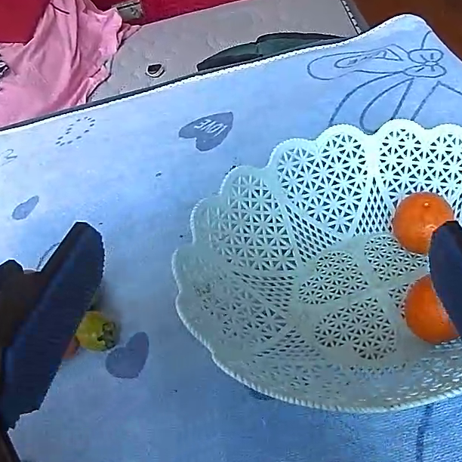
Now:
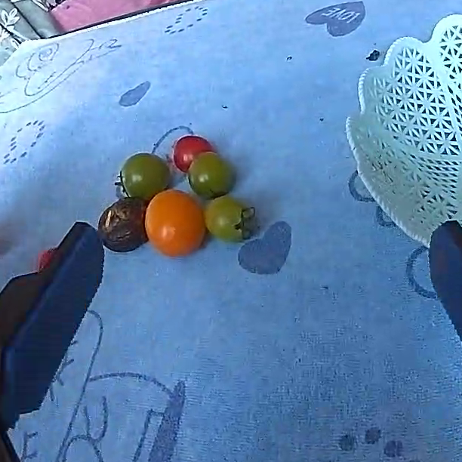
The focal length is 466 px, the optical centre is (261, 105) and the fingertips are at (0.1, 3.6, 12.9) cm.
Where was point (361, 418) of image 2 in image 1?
out of view
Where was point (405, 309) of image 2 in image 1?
[240, 409]
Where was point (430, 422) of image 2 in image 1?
out of view
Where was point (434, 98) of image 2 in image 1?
[271, 218]
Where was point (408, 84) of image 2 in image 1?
[244, 209]
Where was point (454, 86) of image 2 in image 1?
[292, 205]
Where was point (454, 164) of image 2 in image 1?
[289, 279]
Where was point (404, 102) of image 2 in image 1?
[239, 226]
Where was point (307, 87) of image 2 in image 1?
[172, 204]
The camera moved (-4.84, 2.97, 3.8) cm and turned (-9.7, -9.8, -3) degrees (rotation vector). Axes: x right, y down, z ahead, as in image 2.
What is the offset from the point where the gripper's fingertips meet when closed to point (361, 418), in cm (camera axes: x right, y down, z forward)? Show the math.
In image 1: out of view, so can't triangulate
Depth by eye ≈ 16.2 cm
Right of the camera ≈ 4.2 cm
Down from the camera ≈ 13.3 cm
Offset = (right, down, depth) − fingertips = (4.2, 13.3, 16.2) − (0.1, 3.6, 12.9) = (4.1, 9.7, 3.3) cm
Would the fingertips close on that exact spot? no
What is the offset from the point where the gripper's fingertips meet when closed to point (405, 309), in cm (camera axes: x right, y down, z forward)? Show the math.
In image 1: (240, 409)
Lens distortion: too large to triangulate
Depth by eye ≈ 19.8 cm
Right of the camera ≈ 6.8 cm
Down from the camera ≈ 9.7 cm
Offset = (right, down, depth) − fingertips = (6.8, 9.7, 19.8) − (0.1, 3.6, 12.9) = (6.7, 6.1, 6.9) cm
Would the fingertips close on that exact spot? no
